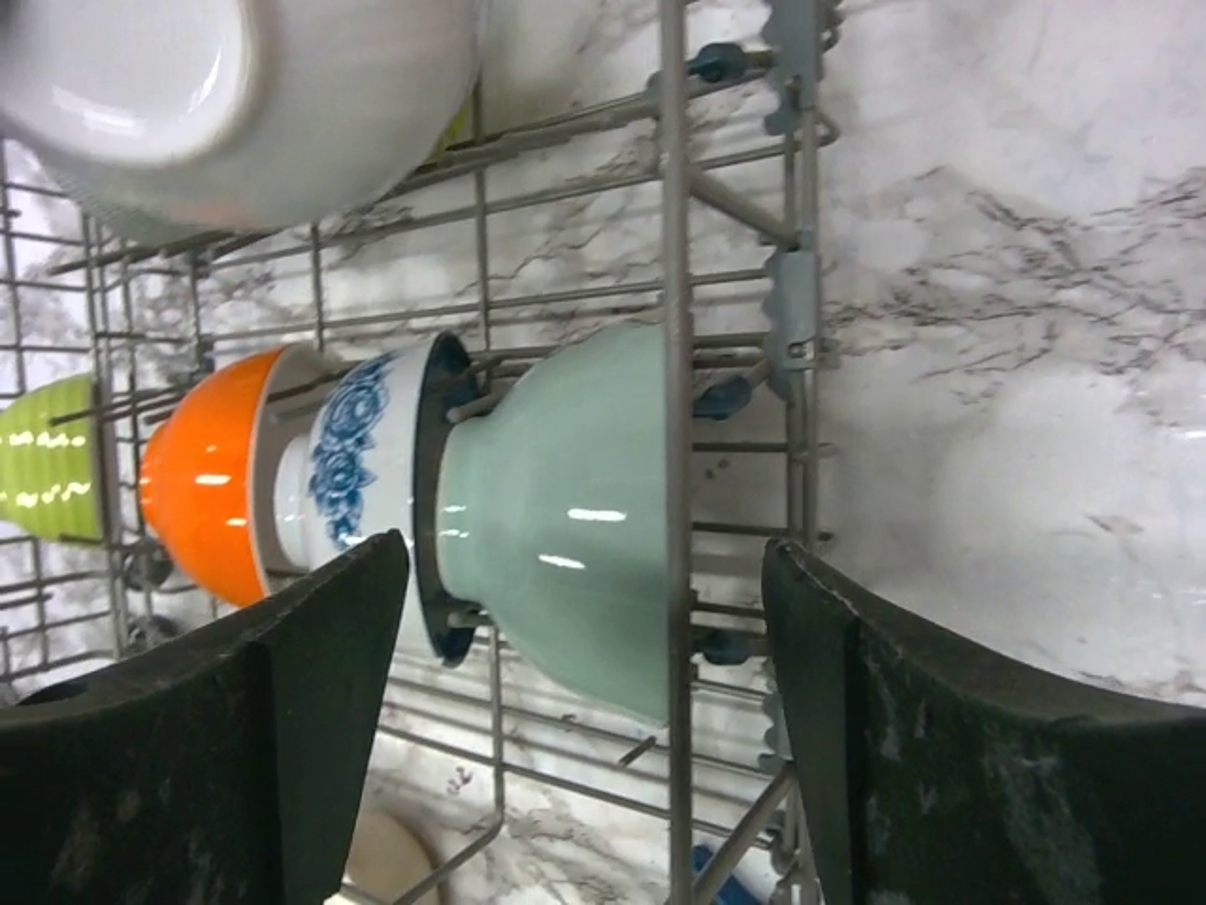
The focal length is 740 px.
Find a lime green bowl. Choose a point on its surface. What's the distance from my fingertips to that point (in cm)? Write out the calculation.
Where the fingertips would meet: pixel (579, 555), depth ≈ 14.9 cm
Lime green bowl: pixel (51, 494), depth ≈ 39.3 cm
Forward = object depth - fingertip depth = 39.3 - 14.9 = 24.4 cm
Right of the fingertips ≈ -29.5 cm
Down from the fingertips ≈ 0.0 cm
Distance = sqrt(forward^2 + right^2 + down^2) = sqrt(24.4^2 + (-29.5)^2 + 0.0^2) = 38.3 cm
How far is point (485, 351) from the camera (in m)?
0.356
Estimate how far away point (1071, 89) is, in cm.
22.8
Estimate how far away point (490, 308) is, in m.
0.354
